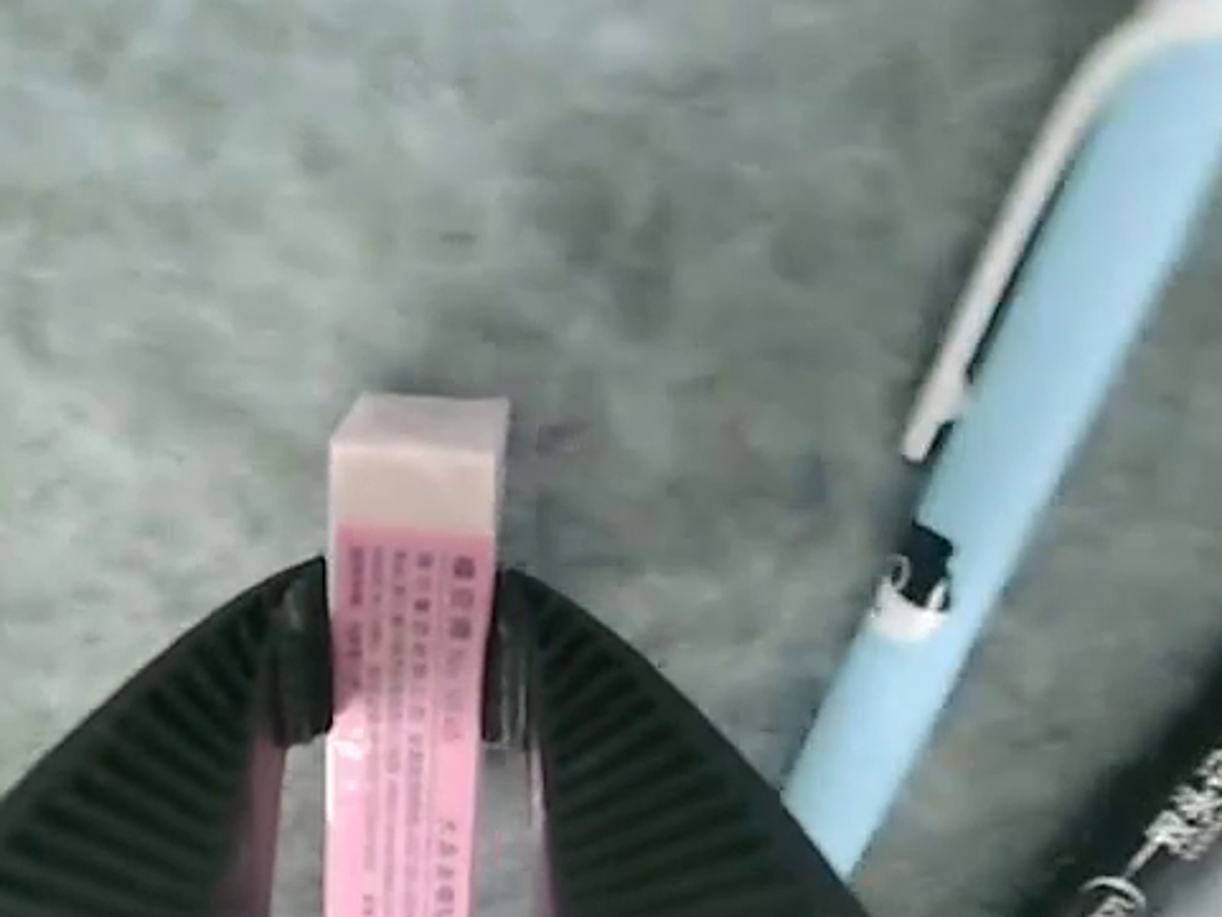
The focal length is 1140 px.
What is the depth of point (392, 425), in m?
0.11
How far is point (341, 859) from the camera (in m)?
0.13
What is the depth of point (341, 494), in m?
0.11
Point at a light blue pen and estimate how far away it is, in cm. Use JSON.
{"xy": [1065, 397], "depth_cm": 11.2}
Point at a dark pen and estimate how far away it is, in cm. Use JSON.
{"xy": [1141, 857], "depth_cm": 13.6}
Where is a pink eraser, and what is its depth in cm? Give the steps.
Position in the image: (412, 491)
Edges: (334, 668), (481, 680)
Size in the image = √((481 − 334)² + (680 − 668)²) = 147 px
Physical size ≈ 1.5 cm
Distance from the camera = focal length × physical size ÷ size in the image = 1140 × 1.5 ÷ 147 = 11.6 cm
